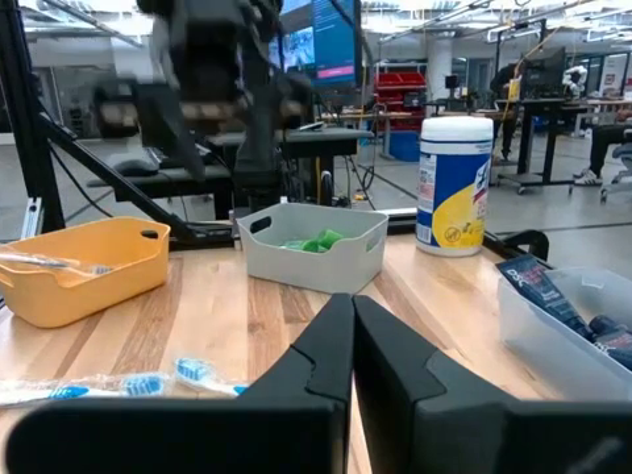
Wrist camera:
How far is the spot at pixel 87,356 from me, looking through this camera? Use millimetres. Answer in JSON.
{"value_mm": 439}
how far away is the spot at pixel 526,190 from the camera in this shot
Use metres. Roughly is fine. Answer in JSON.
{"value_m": 4.47}
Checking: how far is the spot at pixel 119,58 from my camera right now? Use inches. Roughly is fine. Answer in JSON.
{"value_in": 179}
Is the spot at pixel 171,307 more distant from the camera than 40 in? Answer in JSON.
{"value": false}
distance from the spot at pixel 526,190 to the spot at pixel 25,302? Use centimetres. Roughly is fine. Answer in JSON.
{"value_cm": 476}
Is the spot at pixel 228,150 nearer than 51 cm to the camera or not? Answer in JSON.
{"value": false}
